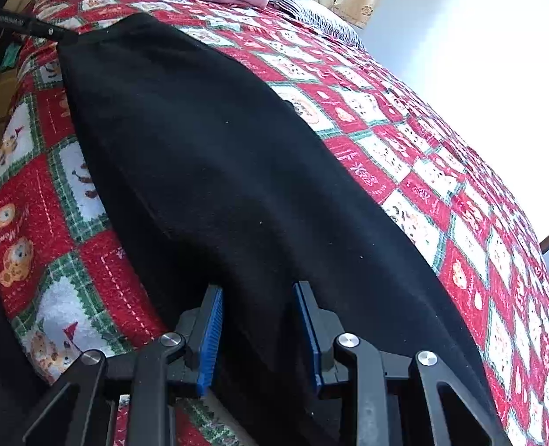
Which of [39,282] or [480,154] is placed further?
[480,154]

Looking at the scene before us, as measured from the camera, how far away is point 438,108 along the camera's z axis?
1816mm

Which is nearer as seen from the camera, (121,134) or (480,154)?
(121,134)

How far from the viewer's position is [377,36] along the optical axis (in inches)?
72.56

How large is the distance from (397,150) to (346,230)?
0.28 meters

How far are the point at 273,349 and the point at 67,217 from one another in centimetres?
13.6

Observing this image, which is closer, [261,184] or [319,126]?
[261,184]

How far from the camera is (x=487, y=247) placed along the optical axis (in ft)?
1.08

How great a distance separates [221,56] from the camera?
21.3 cm

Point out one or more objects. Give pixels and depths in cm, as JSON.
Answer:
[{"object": "pants", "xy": [232, 161], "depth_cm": 15.3}]

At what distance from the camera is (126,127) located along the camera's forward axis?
14.3cm

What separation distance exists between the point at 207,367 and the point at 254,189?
9.7 cm

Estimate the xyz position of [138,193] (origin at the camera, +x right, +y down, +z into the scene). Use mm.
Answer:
(-70, -15, 127)

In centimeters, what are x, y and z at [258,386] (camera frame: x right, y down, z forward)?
(-0.6, 7.3, 10.4)

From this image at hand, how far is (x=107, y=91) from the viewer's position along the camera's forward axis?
156 mm

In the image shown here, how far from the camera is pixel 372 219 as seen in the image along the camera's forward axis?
170mm

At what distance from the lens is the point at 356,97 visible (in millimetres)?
426

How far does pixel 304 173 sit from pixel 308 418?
0.451ft
